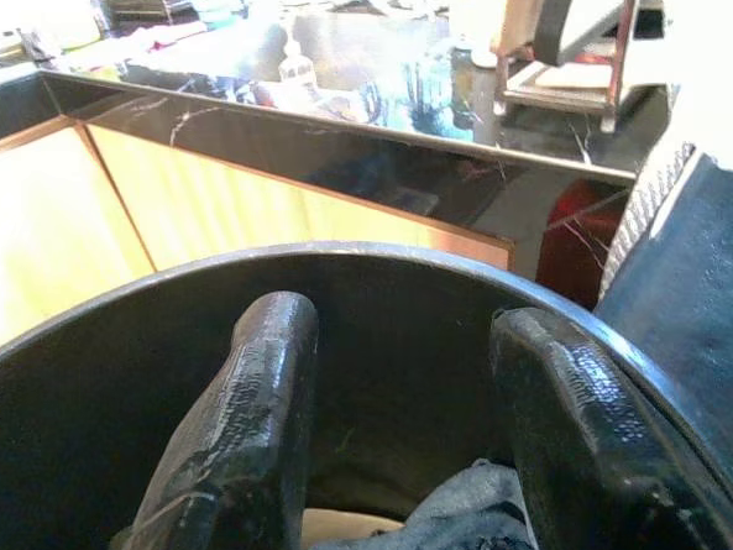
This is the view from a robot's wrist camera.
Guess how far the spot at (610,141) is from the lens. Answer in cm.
41.1 cm
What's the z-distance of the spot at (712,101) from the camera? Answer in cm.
25.9 cm
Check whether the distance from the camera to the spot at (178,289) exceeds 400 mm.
no
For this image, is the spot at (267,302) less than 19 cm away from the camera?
yes
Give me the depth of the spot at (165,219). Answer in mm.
1051 mm
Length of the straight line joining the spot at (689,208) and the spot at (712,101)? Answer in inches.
2.5 in
